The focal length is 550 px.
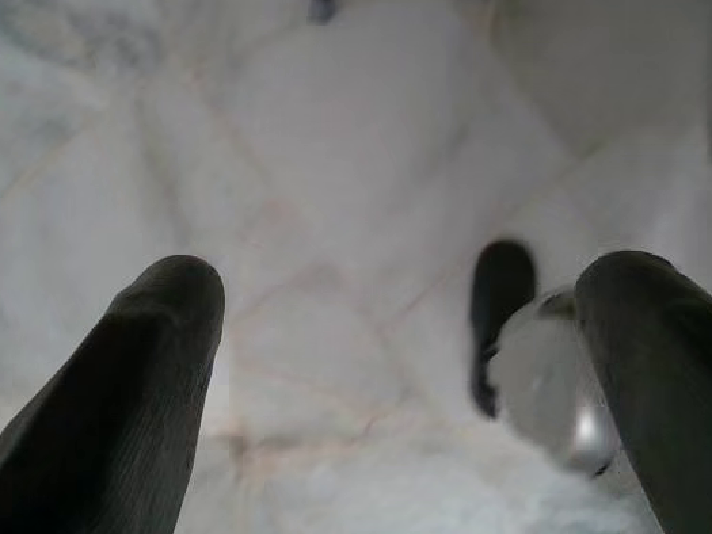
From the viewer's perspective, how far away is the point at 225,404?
632mm

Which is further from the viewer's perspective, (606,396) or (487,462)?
(487,462)

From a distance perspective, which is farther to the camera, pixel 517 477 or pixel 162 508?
pixel 517 477

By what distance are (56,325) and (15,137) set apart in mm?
228

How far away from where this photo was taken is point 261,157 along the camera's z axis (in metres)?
0.61

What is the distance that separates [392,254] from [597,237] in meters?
0.21

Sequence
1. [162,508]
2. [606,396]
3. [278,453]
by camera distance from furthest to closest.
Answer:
[278,453] > [606,396] > [162,508]

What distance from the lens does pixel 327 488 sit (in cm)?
62.3

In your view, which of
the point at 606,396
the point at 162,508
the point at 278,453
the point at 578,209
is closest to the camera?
the point at 162,508

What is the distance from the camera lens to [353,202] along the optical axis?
600mm

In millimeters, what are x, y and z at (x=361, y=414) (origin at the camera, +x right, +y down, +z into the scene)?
(6, 162, 613)

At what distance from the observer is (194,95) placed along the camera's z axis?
0.62m

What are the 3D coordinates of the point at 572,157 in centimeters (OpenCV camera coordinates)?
(22.6, -11.4, 57.0)

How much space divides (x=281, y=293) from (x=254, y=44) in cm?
27.6

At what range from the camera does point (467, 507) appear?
23.82 inches

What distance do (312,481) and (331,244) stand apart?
0.875ft

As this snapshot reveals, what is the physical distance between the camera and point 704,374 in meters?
0.07

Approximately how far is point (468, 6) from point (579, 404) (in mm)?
483

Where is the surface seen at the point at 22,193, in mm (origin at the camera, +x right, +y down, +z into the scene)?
(-395, -88, 655)

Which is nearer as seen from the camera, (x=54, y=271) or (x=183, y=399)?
(x=183, y=399)

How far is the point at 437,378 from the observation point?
600mm

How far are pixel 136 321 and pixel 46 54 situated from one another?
0.70 m

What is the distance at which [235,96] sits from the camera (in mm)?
609
